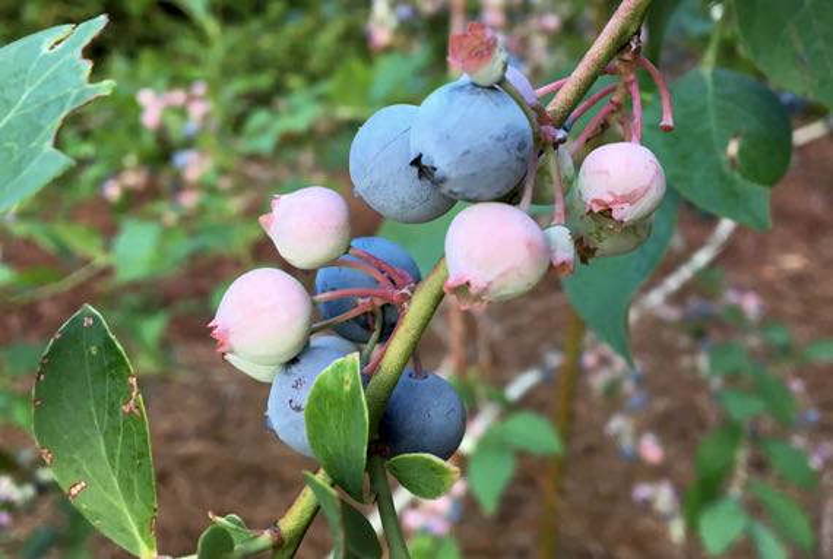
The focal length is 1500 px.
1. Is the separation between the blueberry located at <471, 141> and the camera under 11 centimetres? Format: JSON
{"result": false}
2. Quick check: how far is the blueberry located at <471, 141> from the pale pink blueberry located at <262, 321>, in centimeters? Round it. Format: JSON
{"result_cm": 3}
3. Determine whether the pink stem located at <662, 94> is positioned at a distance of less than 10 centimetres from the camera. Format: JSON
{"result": false}
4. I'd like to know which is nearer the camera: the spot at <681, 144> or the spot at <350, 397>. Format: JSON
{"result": "spot at <350, 397>"}
